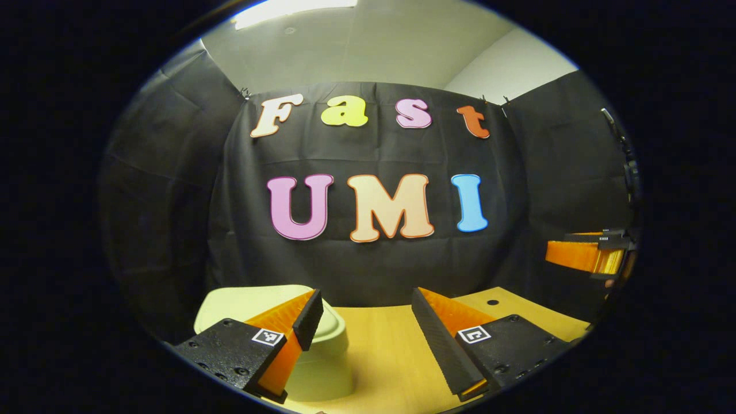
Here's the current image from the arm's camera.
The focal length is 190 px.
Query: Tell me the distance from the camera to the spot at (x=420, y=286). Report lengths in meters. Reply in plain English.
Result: The distance between the lens and the spot at (x=420, y=286) is 0.667 m.
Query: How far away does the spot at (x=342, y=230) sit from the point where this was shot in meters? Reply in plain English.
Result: The estimated depth of the spot at (x=342, y=230) from the camera is 0.683 m.
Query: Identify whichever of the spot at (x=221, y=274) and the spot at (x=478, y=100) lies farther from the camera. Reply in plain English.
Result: Of the spot at (x=221, y=274) and the spot at (x=478, y=100), the more distant from the viewpoint is the spot at (x=478, y=100).
